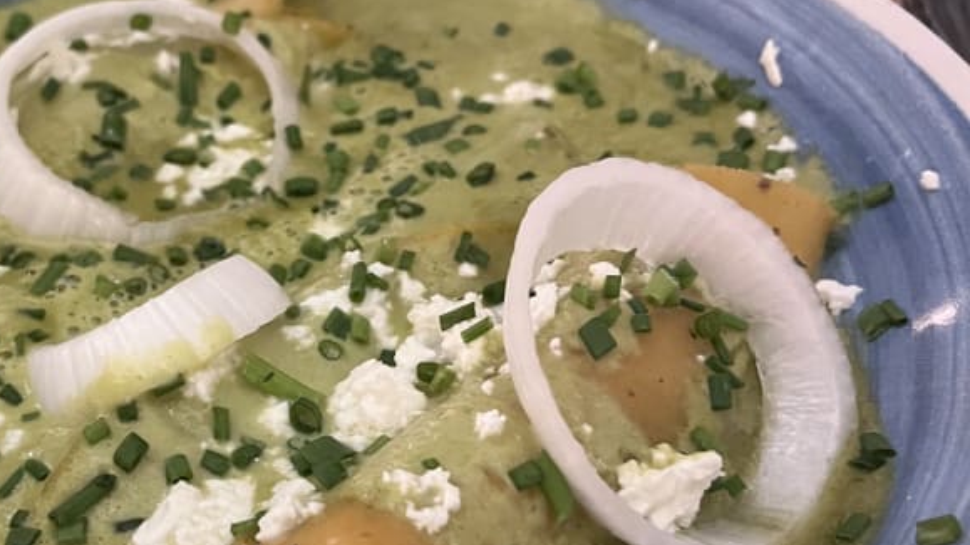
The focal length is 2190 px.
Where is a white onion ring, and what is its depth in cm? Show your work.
Location: (773, 341)
Edge pixels: (600, 161), (789, 542)
Apparent span = sqrt((789 - 600)**2 + (542 - 161)**2) = 425 px
Real span ~ 6.0 cm
Depth = focal length * real span / apparent span = 2190 * 6.0 / 425 = 30.9 cm
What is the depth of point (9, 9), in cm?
40.2
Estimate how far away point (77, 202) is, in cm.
35.1
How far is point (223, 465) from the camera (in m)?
0.307
